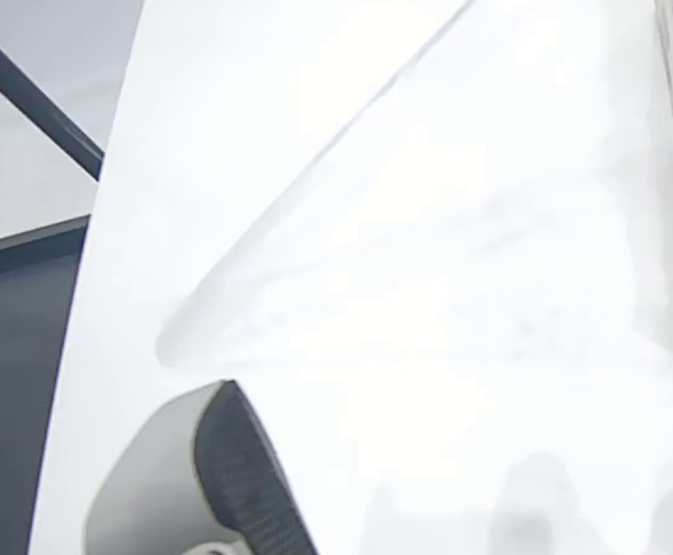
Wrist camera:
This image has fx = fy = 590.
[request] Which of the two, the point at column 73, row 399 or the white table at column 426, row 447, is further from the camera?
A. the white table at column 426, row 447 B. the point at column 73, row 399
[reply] B. the point at column 73, row 399
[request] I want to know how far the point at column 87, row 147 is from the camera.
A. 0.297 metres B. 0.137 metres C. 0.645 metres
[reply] C. 0.645 metres
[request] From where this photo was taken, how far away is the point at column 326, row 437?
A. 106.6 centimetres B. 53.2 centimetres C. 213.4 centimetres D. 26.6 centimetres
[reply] D. 26.6 centimetres
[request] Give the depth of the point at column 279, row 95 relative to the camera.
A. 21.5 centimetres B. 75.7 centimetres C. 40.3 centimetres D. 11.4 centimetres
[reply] C. 40.3 centimetres
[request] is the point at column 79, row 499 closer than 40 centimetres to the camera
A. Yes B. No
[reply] A. Yes
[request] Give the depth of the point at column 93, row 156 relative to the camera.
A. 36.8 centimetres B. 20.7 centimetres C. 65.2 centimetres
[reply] C. 65.2 centimetres
